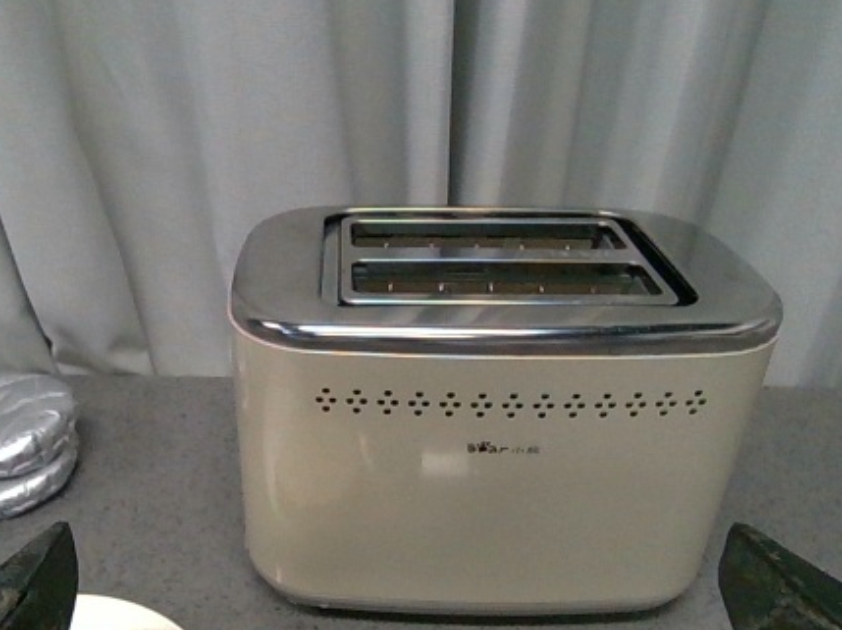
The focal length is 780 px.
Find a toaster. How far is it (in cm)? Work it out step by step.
Location: (495, 403)
Endpoints: (238, 411), (750, 411)
Span in pixels = 750 - 238 = 512 px
Physical span: about 23.3 cm
Depth = focal length * physical span / span in pixels = 780 * 23.3 / 512 = 35.5 cm
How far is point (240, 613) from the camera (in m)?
0.428
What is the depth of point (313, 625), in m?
0.420
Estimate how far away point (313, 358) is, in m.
0.328
